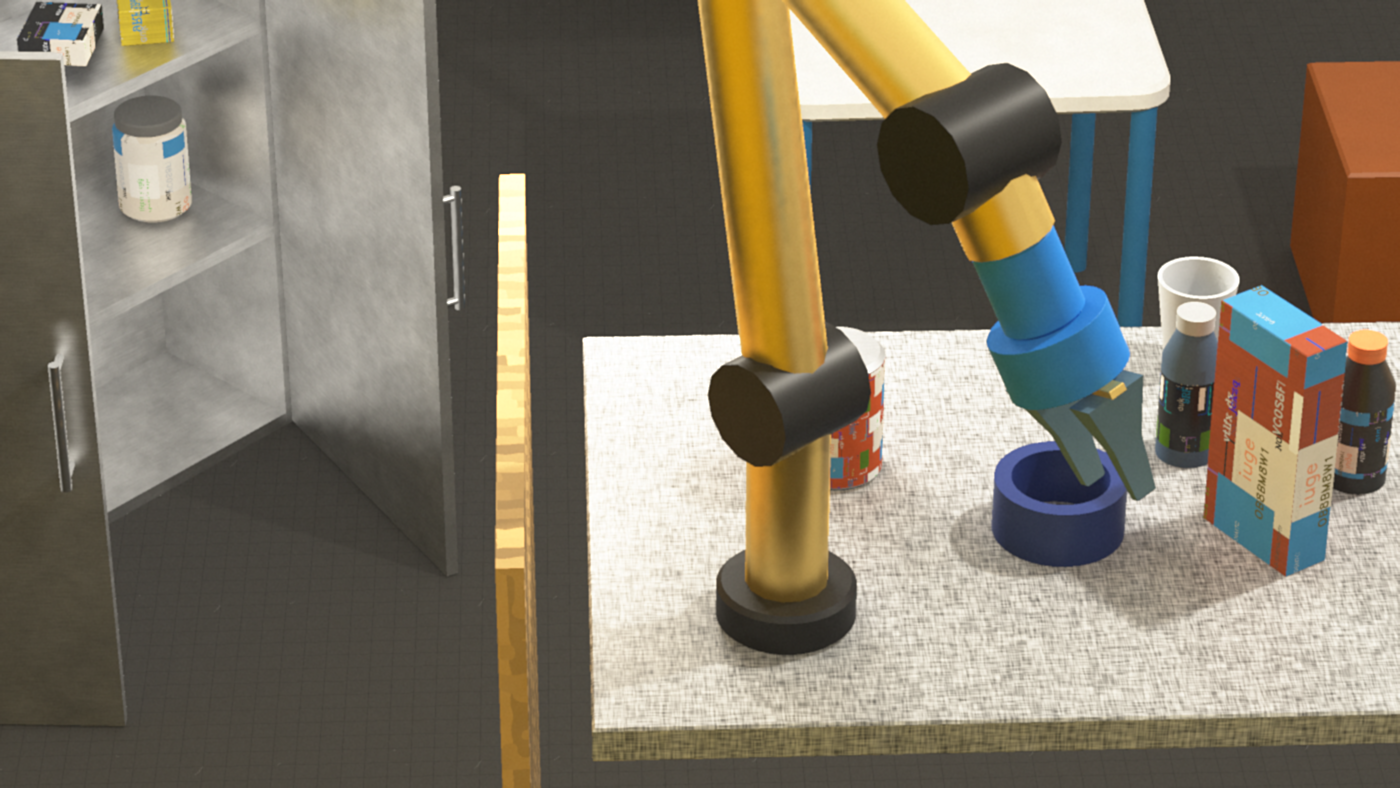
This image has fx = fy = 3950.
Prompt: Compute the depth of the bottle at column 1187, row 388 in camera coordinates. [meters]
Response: It's 3.07 m away.

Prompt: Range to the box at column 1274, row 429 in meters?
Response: Close to 2.94 m.

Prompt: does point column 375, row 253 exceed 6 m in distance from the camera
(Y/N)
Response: N

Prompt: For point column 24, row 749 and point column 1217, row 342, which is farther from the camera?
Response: Point column 24, row 749 is deeper.

